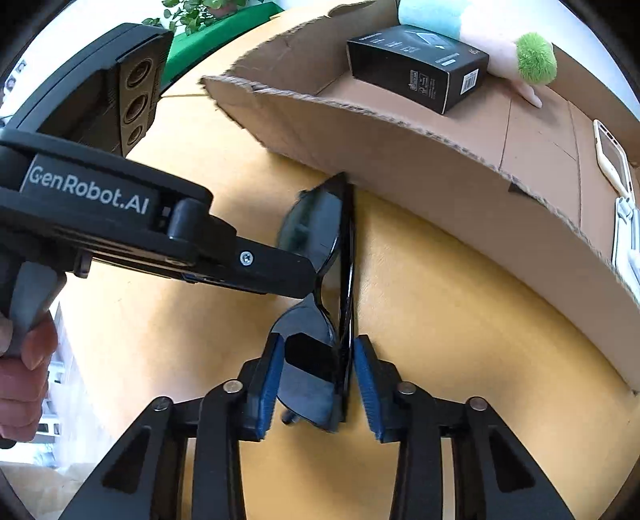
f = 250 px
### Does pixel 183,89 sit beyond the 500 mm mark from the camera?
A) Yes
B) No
B

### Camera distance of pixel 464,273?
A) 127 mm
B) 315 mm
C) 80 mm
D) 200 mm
A

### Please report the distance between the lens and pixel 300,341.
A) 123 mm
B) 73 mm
A

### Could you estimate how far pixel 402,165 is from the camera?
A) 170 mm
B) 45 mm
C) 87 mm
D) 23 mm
C

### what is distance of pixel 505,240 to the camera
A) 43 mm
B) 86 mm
B

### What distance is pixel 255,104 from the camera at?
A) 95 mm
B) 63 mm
A

